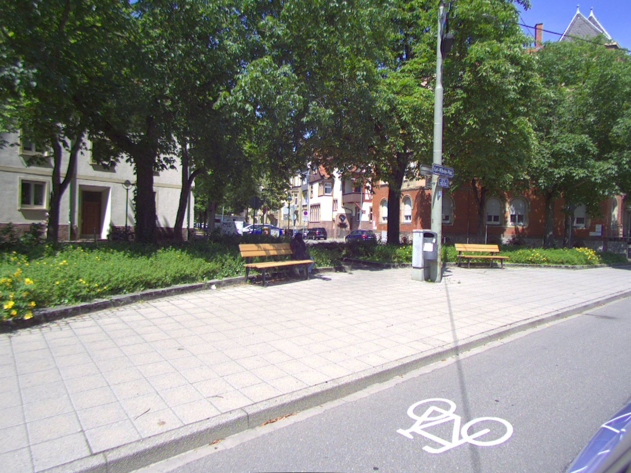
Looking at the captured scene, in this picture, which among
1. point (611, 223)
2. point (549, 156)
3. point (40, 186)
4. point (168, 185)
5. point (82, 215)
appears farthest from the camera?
point (611, 223)

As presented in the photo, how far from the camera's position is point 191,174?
25.0m

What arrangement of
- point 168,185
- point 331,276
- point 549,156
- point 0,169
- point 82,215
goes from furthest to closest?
1. point 168,185
2. point 82,215
3. point 0,169
4. point 549,156
5. point 331,276

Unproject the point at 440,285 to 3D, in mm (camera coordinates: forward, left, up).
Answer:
(9764, -3053, -1153)

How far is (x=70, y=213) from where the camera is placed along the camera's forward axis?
2355cm

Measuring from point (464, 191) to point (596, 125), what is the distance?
1526 centimetres

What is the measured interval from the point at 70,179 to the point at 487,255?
23482 millimetres

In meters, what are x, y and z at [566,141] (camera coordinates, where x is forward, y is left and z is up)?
(18.06, -11.28, 4.12)

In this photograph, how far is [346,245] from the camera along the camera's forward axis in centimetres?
1709

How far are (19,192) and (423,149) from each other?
21.8 m

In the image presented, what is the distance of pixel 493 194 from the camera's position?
3561cm

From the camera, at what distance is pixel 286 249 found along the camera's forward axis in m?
9.32

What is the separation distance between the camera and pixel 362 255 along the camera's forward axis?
602 inches

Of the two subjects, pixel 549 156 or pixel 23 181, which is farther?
pixel 23 181

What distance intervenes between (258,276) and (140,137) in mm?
6020

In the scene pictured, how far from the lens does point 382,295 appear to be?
26.0 feet

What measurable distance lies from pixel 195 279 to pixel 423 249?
6007 millimetres

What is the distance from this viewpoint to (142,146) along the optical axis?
11.7m

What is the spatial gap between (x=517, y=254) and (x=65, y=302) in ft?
51.9

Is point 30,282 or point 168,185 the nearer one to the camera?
point 30,282

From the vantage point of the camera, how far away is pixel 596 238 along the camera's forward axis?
33.6 meters

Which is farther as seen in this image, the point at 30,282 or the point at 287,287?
the point at 287,287

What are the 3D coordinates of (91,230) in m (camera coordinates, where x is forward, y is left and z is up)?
(25.20, 14.75, 0.38)
